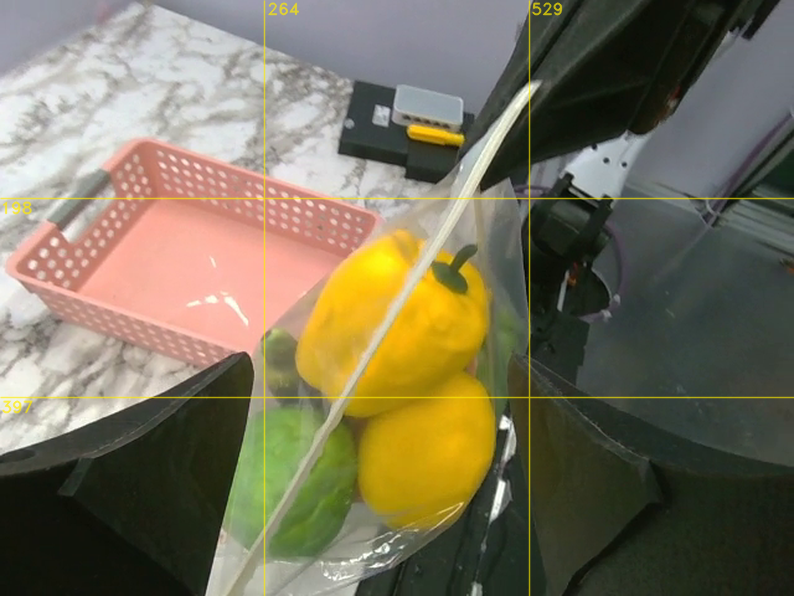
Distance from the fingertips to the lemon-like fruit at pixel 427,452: 9.1 cm.
